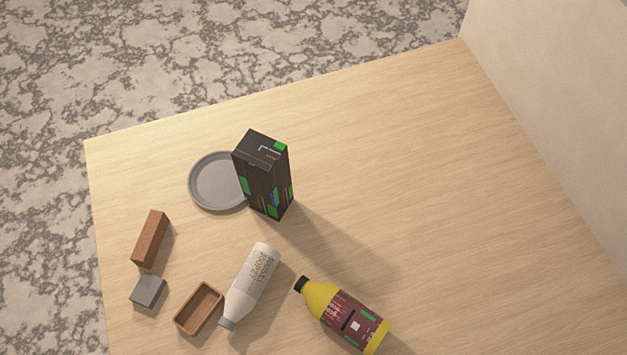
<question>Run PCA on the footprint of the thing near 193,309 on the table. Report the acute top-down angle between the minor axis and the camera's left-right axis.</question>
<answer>36°</answer>
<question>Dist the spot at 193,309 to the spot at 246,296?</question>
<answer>11 cm</answer>
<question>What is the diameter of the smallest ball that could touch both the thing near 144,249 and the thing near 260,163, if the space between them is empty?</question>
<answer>15 cm</answer>
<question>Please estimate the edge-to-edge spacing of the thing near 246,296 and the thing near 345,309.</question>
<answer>5 cm</answer>
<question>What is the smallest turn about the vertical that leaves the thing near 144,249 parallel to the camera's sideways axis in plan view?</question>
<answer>77°</answer>
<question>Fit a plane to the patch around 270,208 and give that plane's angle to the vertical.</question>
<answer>0°</answer>
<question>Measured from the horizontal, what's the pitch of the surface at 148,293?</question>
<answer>0°</answer>
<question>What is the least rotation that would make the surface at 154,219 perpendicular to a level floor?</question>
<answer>90°</answer>
